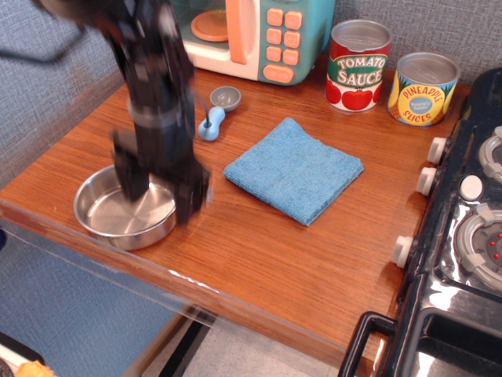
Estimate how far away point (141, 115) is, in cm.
35.0
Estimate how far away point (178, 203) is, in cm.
39.6
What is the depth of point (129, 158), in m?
0.411
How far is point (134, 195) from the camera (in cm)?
43.6
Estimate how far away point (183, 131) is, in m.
0.387
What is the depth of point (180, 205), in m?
0.396
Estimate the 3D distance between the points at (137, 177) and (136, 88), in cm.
10.9
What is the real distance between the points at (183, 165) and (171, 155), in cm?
1.3
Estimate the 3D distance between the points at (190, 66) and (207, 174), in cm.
8.3
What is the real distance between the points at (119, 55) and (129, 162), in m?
0.105
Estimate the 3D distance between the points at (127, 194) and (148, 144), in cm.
7.7
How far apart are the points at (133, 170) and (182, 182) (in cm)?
5.4
